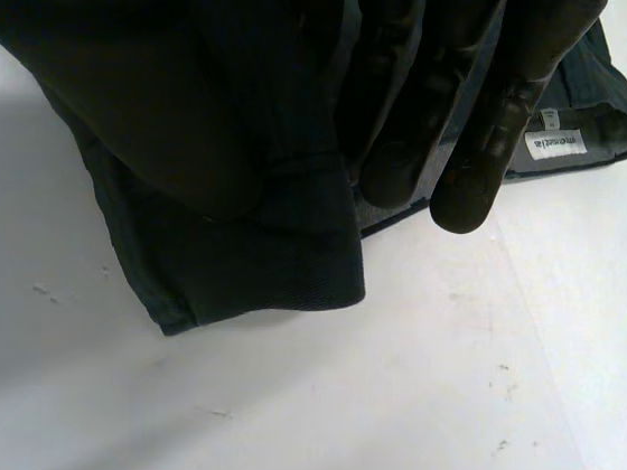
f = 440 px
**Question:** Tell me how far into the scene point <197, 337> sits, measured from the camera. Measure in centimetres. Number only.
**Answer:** 14.4

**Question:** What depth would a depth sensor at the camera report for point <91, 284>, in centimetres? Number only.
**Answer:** 13.3

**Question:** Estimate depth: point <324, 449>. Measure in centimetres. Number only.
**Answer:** 15.8

